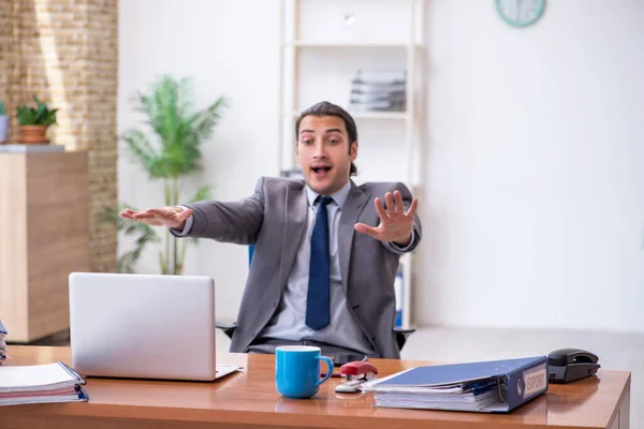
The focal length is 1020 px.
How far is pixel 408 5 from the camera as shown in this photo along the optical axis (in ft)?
21.8

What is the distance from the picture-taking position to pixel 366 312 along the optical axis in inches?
123

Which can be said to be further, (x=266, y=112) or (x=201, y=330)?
(x=266, y=112)

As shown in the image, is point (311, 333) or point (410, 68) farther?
point (410, 68)

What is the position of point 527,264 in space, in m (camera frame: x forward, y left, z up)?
(6.67, -1.35, -0.33)

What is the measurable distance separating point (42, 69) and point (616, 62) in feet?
12.2

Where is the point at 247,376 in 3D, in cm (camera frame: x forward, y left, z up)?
(234, 17, -37)

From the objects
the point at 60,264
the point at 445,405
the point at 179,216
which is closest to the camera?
the point at 445,405

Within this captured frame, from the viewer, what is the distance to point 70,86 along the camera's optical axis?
21.6 ft

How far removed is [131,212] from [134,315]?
56 cm

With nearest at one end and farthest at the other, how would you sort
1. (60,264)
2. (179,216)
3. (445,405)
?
(445,405), (179,216), (60,264)

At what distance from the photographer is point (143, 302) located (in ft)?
7.36

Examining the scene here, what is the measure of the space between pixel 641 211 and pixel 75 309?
4.97 metres

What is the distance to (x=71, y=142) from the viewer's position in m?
6.59

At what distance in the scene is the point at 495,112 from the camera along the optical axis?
6.64m

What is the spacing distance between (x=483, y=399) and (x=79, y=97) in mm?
5073

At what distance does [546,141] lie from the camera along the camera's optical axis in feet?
21.6

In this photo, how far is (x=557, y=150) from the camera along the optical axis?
21.6 feet

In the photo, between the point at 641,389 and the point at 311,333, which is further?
the point at 641,389

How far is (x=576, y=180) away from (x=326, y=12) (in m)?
1.98

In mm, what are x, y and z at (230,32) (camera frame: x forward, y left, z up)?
(6898, 623, 1236)

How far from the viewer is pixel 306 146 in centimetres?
332

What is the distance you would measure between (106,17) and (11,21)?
615 mm
